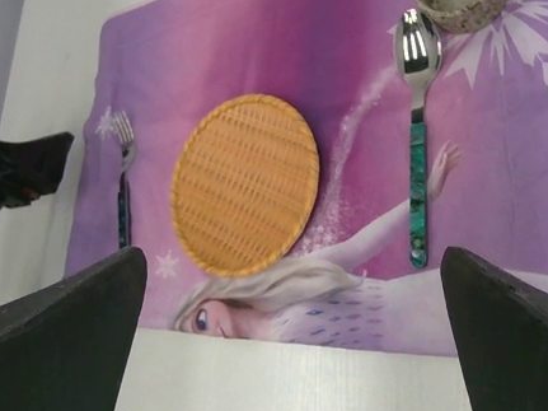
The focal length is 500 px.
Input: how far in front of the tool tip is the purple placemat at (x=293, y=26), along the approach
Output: 372mm
